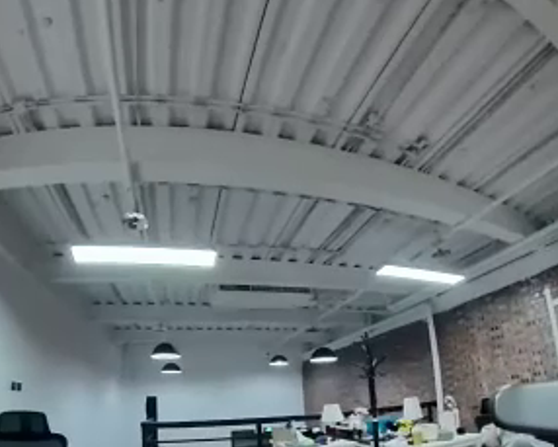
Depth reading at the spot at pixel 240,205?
277 cm
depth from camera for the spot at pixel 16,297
218 cm
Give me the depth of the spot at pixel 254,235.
320 cm
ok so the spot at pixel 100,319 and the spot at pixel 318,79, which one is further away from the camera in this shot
the spot at pixel 100,319
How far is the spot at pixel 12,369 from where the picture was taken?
187 cm
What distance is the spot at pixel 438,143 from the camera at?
227 cm
